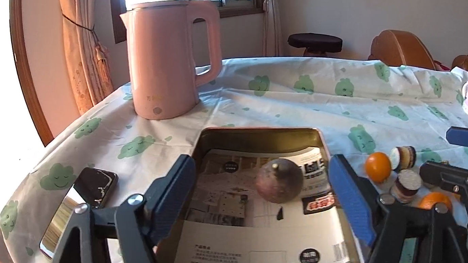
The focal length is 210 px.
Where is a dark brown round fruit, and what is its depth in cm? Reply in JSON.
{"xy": [279, 180], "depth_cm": 18.2}
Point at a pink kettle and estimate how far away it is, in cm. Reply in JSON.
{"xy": [165, 82], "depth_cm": 34.1}
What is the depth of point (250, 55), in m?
2.197
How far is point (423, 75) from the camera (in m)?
0.429
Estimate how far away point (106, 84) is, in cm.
71.0
